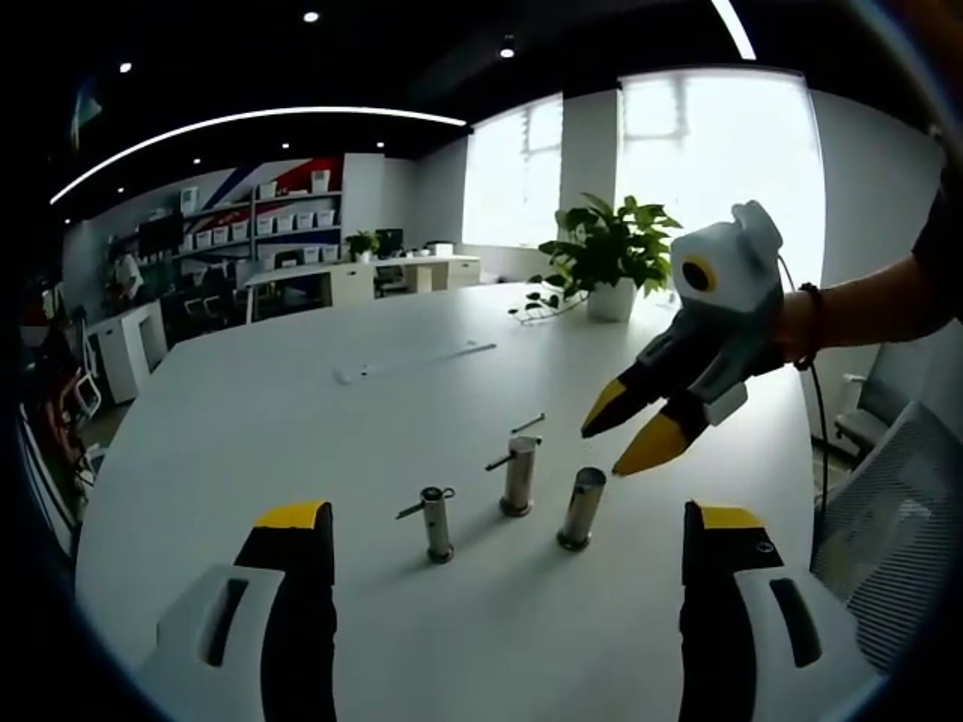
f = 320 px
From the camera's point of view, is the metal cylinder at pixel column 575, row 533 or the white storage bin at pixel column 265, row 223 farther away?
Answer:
the white storage bin
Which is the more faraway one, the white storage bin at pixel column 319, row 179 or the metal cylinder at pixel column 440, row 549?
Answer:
the white storage bin
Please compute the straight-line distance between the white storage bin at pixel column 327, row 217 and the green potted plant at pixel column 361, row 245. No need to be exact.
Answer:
about 2.04 m
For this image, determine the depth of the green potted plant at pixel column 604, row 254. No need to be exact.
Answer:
about 0.76 m
